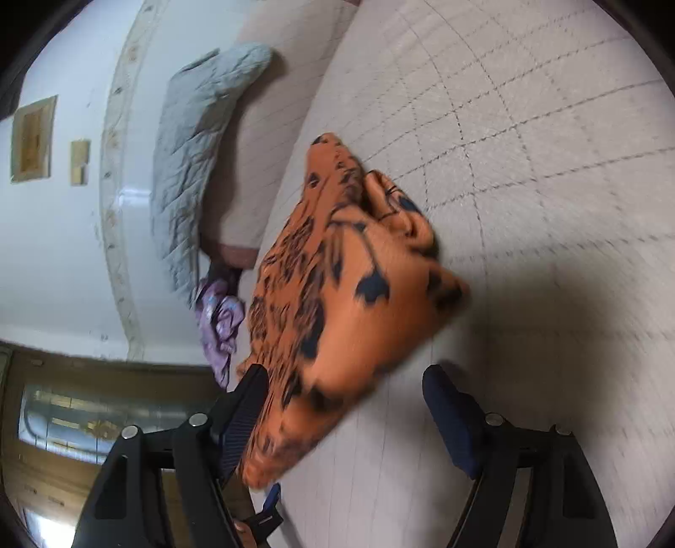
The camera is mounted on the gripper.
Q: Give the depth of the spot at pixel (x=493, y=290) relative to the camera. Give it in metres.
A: ~0.095 metres
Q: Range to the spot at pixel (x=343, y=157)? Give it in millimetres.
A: ~192 millimetres
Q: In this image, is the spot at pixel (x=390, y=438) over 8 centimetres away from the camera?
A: yes
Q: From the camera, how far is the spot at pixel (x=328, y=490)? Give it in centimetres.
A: ~19.7 centimetres
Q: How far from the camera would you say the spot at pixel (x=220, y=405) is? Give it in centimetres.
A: ~7.9 centimetres
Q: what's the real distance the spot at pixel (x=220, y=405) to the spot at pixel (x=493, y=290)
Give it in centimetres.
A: ~11.5 centimetres
